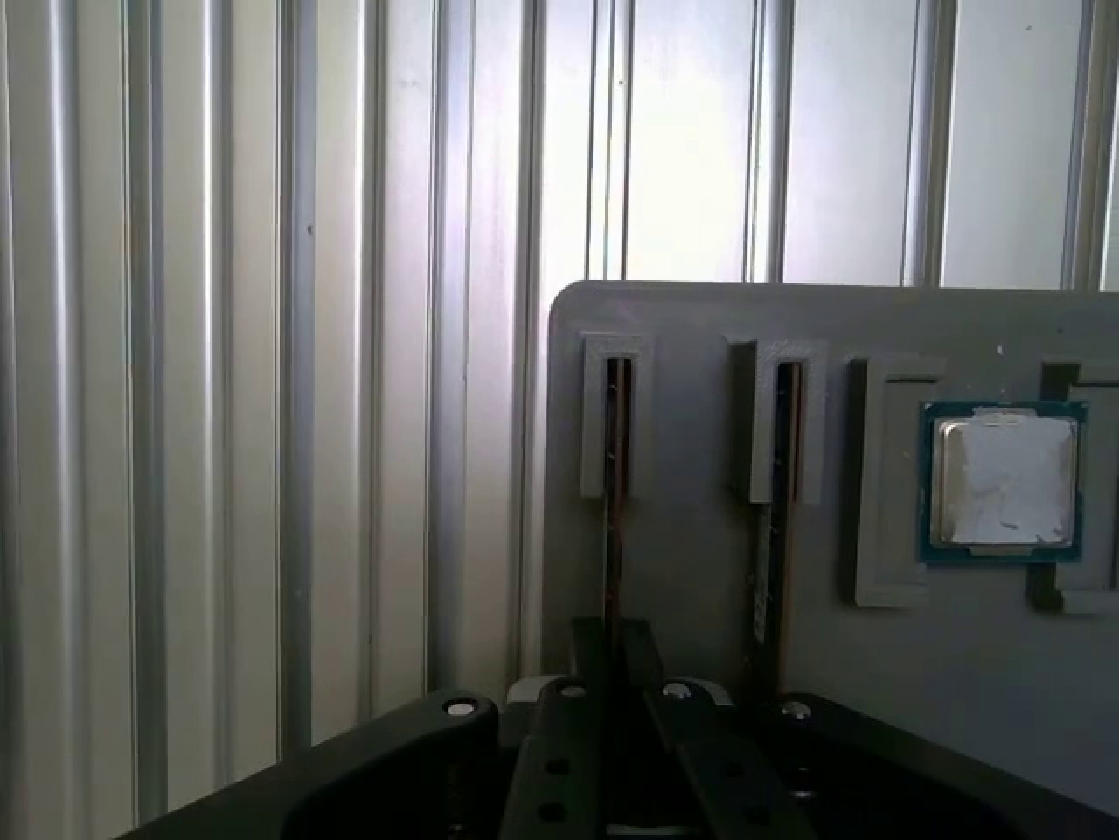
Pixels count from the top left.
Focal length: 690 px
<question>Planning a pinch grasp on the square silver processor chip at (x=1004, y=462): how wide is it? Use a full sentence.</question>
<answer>Edge to edge, the square silver processor chip at (x=1004, y=462) spans 3.2 centimeters.</answer>
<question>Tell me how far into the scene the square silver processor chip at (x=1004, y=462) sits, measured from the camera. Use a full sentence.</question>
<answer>Looking through the camera, the square silver processor chip at (x=1004, y=462) is about 15.4 centimeters away.</answer>
